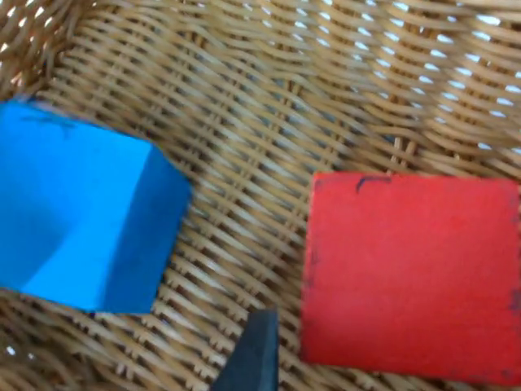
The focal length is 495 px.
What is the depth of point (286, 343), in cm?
16.9
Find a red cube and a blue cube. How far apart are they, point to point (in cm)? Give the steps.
Red cube: at (411, 273), depth ≈ 11.8 cm
Blue cube: at (82, 221), depth ≈ 13.6 cm
Difference across the image ≈ 8.5 cm
Depth difference = 13.6 − 11.8 = 1.8 cm
Distance = √(difference across the image² + depth difference²) = √(8.5² + 1.8²) = 8.7 cm
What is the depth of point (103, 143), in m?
0.141
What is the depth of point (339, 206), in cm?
12.6
